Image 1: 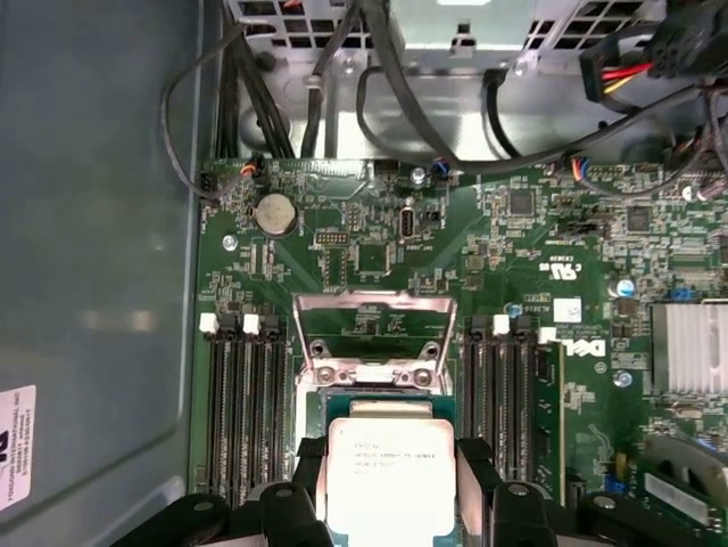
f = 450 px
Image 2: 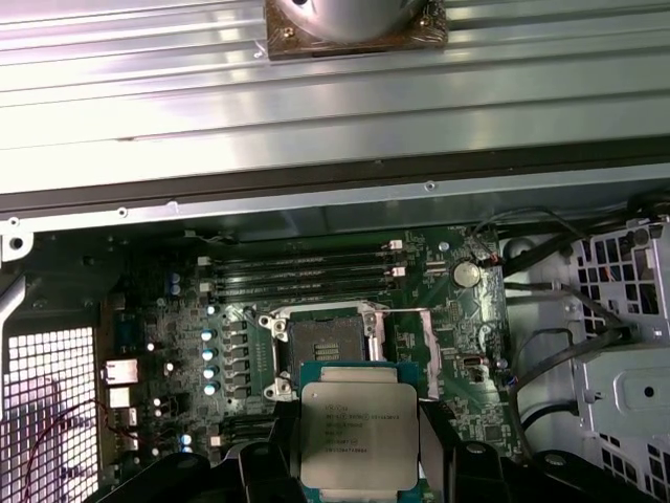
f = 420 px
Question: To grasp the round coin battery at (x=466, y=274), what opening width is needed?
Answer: about 24 mm

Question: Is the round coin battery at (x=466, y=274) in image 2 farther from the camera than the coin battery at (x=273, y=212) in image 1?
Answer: yes

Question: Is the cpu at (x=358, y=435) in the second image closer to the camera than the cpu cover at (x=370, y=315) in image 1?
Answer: yes

